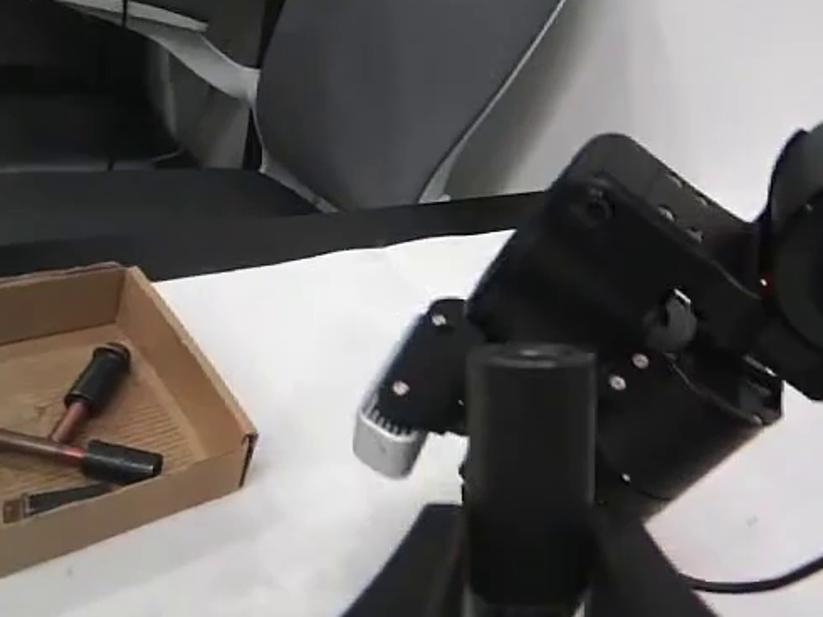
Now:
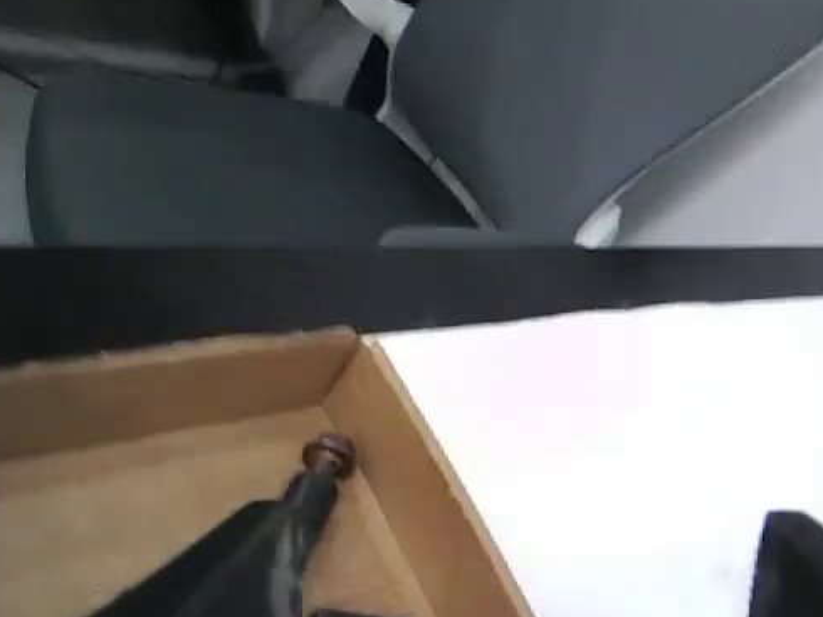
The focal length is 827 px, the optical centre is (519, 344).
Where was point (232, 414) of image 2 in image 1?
[46, 331]
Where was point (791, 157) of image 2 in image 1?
[572, 124]
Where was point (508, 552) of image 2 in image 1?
[257, 392]
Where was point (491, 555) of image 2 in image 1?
[207, 370]
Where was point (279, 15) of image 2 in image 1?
[181, 109]
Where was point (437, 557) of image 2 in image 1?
[184, 386]
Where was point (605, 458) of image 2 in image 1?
[347, 335]
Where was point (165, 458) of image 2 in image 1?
[0, 359]
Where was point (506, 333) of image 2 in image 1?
[273, 269]
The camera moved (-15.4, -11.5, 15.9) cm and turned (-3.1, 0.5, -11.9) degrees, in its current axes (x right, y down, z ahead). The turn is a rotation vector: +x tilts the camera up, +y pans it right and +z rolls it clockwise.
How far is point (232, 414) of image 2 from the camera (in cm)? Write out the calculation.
In image 1: (46, 331)
Lens distortion: small
Without the rotation = (46, 331) rotated by (3.1, -0.5, 11.9) degrees = (51, 187)
Parallax in y = 187 - 414 = -227 px
Pixels from centre = 187 - 344 = -157 px
Depth = (focal length * move down - pixels from centre * move ahead) / parallax = (827 * (-11.5) - (-157) * 15.9) / (-227) = (-9510.5 - (-2496.3)) / (-227) = -7014.2 / (-227) = 30.9 cm
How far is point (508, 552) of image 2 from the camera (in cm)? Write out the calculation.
In image 1: (257, 392)
Lens distortion: small
Without the rotation = (257, 392) rotated by (3.1, -0.5, 11.9) degrees = (249, 292)
Parallax in y = 292 - 552 = -260 px
Pixels from centre = 292 - 344 = -52 px
Depth = (focal length * move down - pixels from centre * move ahead) / parallax = (827 * (-11.5) - (-52) * 15.9) / (-260) = (-9510.5 - (-826.8)) / (-260) = -8683.7 / (-260) = 33.4 cm
